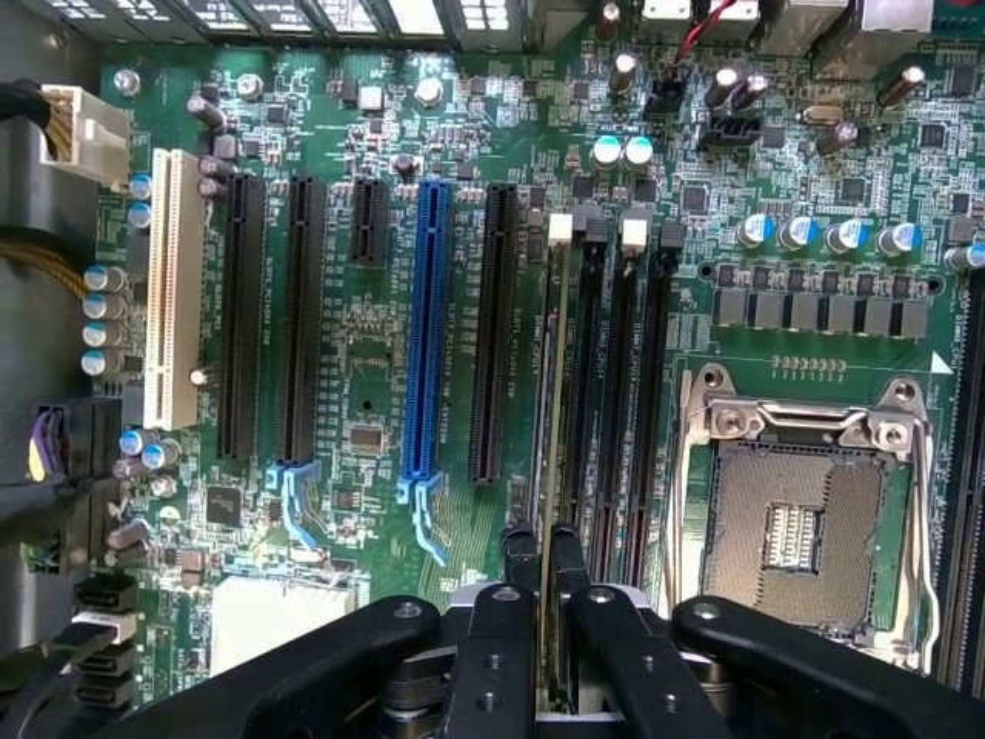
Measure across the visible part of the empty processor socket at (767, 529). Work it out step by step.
Real size: about 4.8 cm
Opposite edges: (710, 522), (871, 542)
Size in pixels = sqrt((871 - 710)^2 + (542 - 522)^2) = 162 px
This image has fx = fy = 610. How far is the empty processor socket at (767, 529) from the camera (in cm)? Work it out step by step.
Depth = focal length * real size / size in pixels = 610 * 4.8 / 162 = 18.1 cm
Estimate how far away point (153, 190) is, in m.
0.182
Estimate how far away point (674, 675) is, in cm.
8.2
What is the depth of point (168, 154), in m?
0.182
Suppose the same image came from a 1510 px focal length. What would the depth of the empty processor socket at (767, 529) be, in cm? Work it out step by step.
Depth = focal length * real size / size in pixels = 1510 * 4.8 / 162 = 44.7 cm
